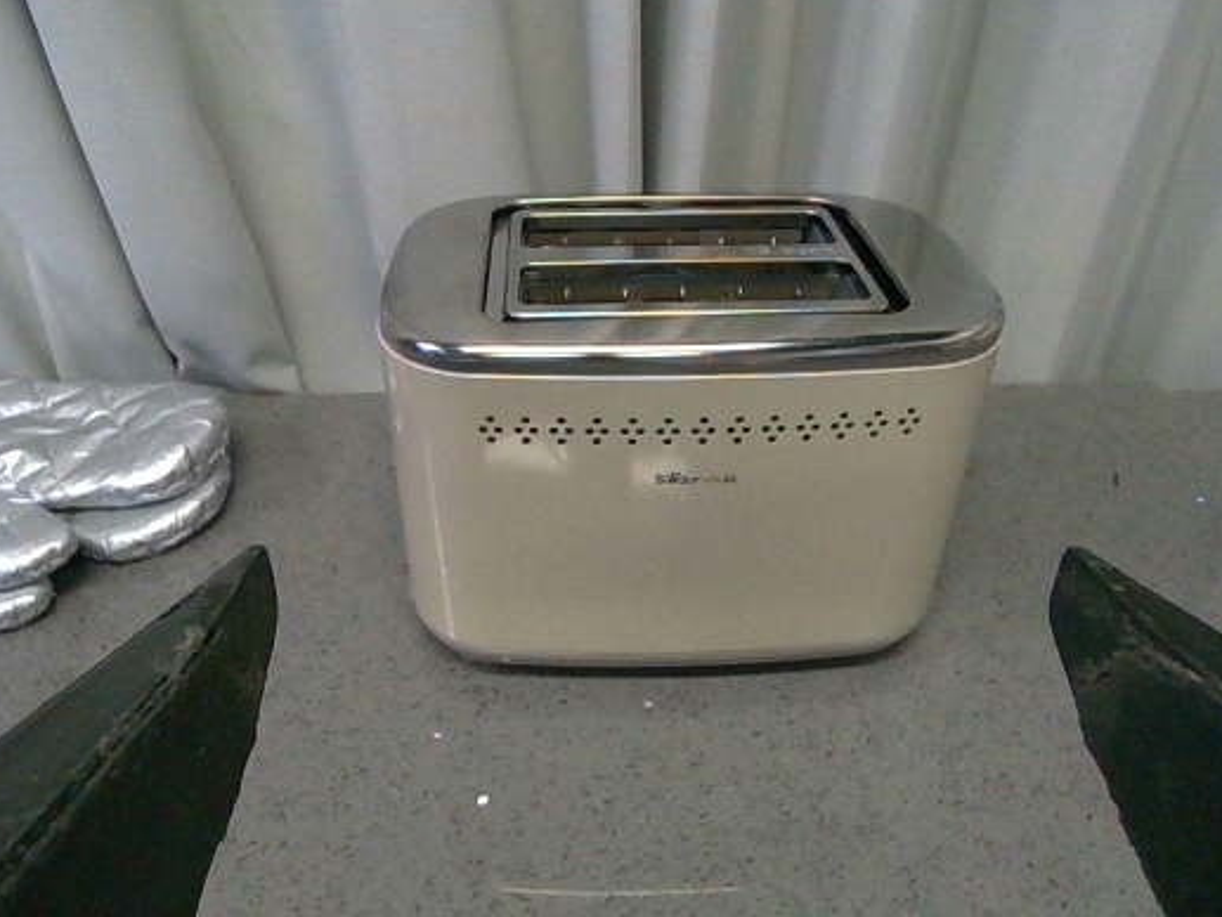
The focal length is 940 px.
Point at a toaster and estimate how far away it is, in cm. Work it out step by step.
Location: (686, 414)
Opposite edges: (393, 431), (972, 431)
Apparent size = 972 - 393 = 579 px
Physical size ≈ 23.0 cm
Distance = focal length × physical size / apparent size = 940 × 23.0 / 579 = 37.3 cm
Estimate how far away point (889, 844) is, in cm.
36.5
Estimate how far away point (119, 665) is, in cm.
7.9
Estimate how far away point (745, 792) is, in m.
0.385
